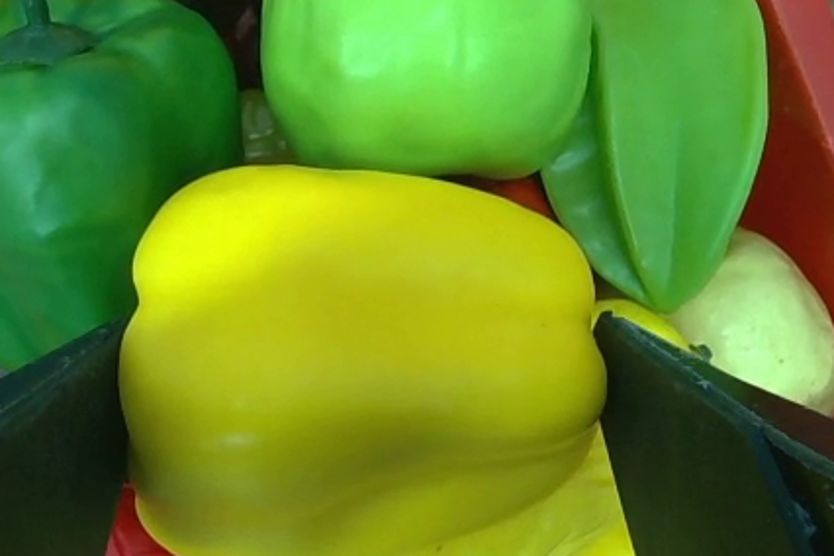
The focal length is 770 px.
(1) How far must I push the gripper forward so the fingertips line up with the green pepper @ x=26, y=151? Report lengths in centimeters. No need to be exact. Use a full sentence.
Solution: Depth-wise, along the approach, the green pepper @ x=26, y=151 lies in front of the fingers by 2 cm.
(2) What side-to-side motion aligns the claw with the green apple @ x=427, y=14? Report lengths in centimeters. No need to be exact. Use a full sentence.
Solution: I need to move sideways to line up with the green apple @ x=427, y=14, and the move is 1 cm to the right.
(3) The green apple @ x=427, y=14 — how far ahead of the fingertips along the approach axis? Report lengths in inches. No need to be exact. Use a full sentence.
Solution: Along the gripper's pointing direction, the green apple @ x=427, y=14 lies ahead of the fingertips by 2 in.
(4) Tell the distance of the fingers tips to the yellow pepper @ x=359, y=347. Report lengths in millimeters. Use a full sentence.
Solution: Measured from the fingertips, the yellow pepper @ x=359, y=347 is 30 mm away.
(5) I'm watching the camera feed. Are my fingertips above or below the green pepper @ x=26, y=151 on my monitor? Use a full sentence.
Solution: In the image, the fingertips are below the green pepper @ x=26, y=151.
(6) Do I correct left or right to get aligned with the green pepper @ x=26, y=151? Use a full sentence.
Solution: To reach the green pepper @ x=26, y=151, the hand has to go left.
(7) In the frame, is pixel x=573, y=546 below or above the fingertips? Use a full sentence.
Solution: Pixel x=573, y=546 appears below the fingertips in the frame.
